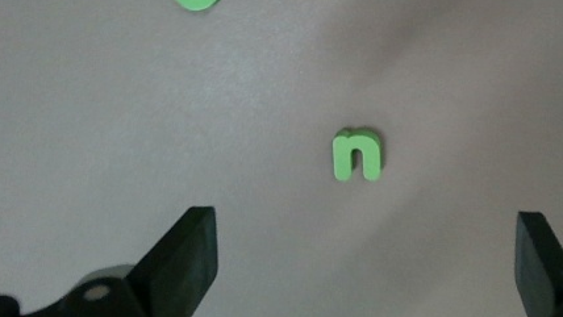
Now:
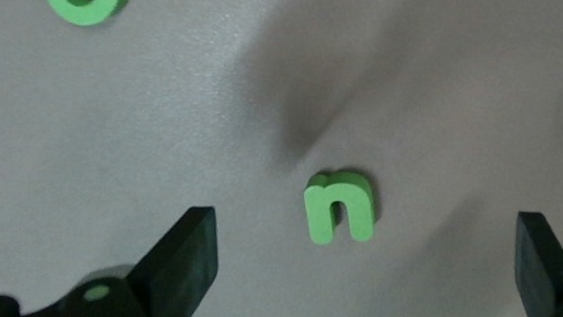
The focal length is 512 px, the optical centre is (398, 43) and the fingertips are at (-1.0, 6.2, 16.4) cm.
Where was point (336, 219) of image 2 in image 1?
[353, 162]
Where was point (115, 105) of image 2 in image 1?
[202, 71]
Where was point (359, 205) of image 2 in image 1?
[372, 153]
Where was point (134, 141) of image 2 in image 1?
[211, 99]
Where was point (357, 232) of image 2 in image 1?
[368, 173]
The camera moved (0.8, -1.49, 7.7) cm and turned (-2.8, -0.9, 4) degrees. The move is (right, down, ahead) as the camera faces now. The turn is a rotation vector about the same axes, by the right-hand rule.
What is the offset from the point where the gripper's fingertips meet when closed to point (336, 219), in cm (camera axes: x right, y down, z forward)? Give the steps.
Match in image 1: (353, 162)
Lens distortion: small
Without the rotation = (353, 162) rotated by (2.8, 0.9, -4) degrees = (369, 138)
Shift in y = 138 − 219 = -81 px
Pixels from centre = 138 − 43 = 95 px
Depth = (focal length × move down − pixels from centre × move ahead) ÷ shift = (512 × (-1.49) − 95 × 7.7) ÷ (-81) = (-762.88 − 731.5) ÷ (-81) = -1494.38 ÷ (-81) = 18.4 cm
Right of the camera = (x − centre x) × depth ÷ focal length = (336 − 398) × 18.4 ÷ 512 = -2.2 cm
Down from the camera = (y − centre y) × depth ÷ focal length = (219 − 43) × 18.4 ÷ 512 = 6.3 cm
From the fingertips = (right, down, depth) − fingertips = (-2.2, 6.3, 18.4) − (-1.0, 6.2, 16.4) = (-1.2, 0.1, 2.0) cm
Would closing now pinch that exact spot? no
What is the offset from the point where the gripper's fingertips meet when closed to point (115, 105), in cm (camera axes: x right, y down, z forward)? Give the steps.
Match in image 1: (202, 71)
Lens distortion: small
Without the rotation = (202, 71) rotated by (2.8, 0.9, -4) degrees = (213, 59)
Shift in x = 213 − 115 = 98 px
Pixels from centre = 213 − 398 = -185 px
Depth = (focal length × move right − pixels from centre × move ahead) ÷ shift = (512 × 0.8 − (-185) × 7.7) ÷ 98 = (409.6 − (-1424.5)) ÷ 98 = 1834.1 ÷ 98 = 18.7 cm
Right of the camera ≈ -10.5 cm
Down from the camera ≈ 2.3 cm
From the fingertips = (right, down, depth) − fingertips = (-10.5, 2.3, 18.7) − (-1.0, 6.2, 16.4) = (-9.5, -3.9, 2.3) cm
Would closing now pinch that exact spot? no
